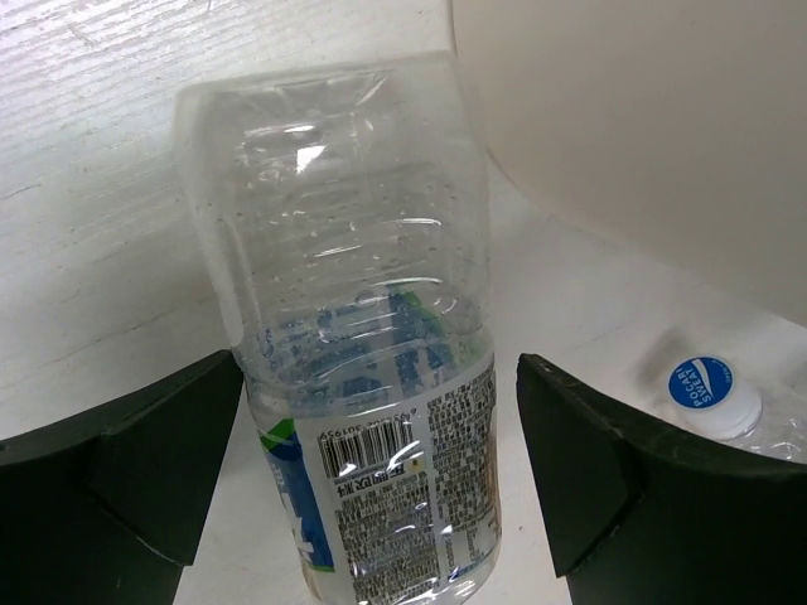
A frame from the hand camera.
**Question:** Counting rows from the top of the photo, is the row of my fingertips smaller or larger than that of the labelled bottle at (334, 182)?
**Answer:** larger

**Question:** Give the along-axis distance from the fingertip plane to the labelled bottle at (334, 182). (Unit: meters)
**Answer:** 0.042 m

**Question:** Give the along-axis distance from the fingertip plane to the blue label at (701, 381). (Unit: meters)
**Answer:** 0.026 m

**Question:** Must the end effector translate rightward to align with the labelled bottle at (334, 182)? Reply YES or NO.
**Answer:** NO

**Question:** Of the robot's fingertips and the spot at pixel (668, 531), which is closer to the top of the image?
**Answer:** the robot's fingertips

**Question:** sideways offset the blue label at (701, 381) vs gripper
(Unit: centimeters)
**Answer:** right: 13.5 cm

